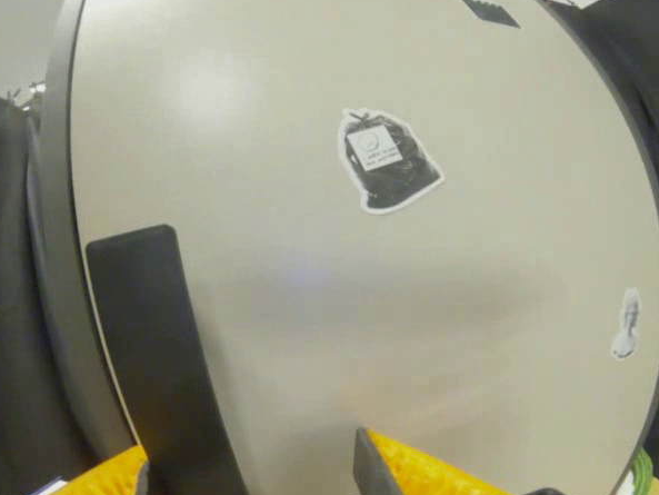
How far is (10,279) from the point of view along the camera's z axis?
572mm

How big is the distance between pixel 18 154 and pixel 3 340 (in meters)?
0.57

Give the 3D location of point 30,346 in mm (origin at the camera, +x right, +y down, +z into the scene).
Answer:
(-634, 224, 557)

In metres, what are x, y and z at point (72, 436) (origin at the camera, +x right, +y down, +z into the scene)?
(-0.548, 0.458, 0.539)

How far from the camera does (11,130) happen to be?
66.4 centimetres

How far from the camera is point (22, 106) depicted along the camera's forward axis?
0.74m

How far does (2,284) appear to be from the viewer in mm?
548

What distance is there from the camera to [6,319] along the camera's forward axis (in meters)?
0.53

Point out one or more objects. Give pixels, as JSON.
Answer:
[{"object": "dark handle", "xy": [169, 378]}]

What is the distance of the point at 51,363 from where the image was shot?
23.18 inches

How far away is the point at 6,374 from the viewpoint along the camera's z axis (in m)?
0.47

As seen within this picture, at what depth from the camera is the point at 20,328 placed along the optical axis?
55.2cm

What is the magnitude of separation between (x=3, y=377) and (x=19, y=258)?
320mm
